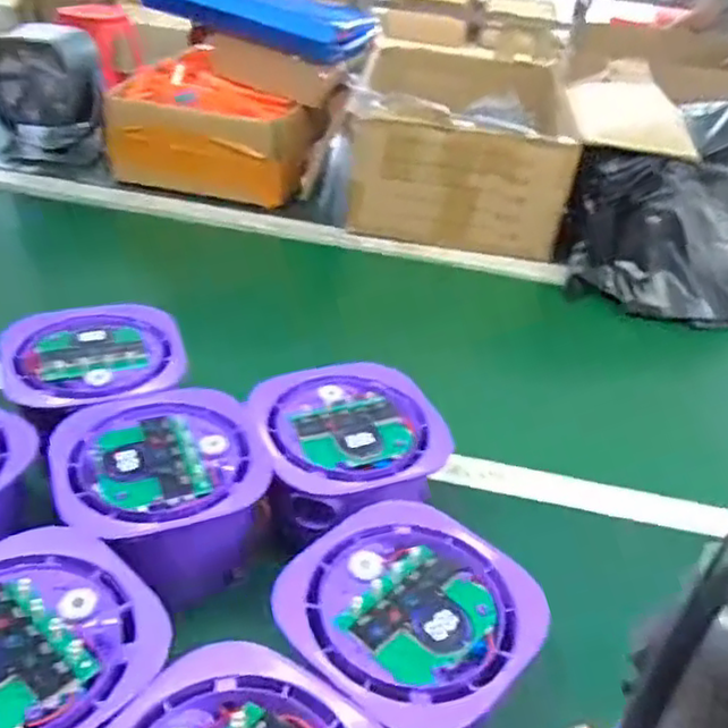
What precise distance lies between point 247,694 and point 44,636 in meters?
0.113

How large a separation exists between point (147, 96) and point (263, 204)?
0.225 metres

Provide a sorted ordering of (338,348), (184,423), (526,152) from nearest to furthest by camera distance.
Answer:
(184,423) < (526,152) < (338,348)

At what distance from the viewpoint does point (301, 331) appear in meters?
1.118

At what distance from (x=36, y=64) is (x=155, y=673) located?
98.4 centimetres

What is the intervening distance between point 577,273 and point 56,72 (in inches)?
31.43

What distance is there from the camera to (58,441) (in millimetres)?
532

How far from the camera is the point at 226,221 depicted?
110.8cm

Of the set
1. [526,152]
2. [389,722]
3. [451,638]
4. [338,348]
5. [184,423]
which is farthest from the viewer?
[338,348]

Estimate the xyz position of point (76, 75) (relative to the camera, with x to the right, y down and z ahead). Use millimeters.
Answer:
(-419, -421, 1101)

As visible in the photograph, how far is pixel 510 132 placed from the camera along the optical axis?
0.958 metres

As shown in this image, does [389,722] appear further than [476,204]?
No

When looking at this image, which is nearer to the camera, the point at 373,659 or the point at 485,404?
the point at 373,659

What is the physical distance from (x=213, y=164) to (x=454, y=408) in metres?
0.490

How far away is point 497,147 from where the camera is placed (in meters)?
0.971

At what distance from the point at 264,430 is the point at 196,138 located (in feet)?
2.127

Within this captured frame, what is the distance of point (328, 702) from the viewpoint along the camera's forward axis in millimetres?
389

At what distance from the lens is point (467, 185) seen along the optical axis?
100.9cm

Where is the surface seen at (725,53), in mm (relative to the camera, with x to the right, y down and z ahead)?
(866, -744, 1812)

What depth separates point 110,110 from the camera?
1.084 m

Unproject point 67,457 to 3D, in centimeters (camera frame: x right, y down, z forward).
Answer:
(-20.2, 6.4, 51.5)

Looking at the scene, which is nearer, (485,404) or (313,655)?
(313,655)

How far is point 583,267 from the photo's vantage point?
97.5 cm
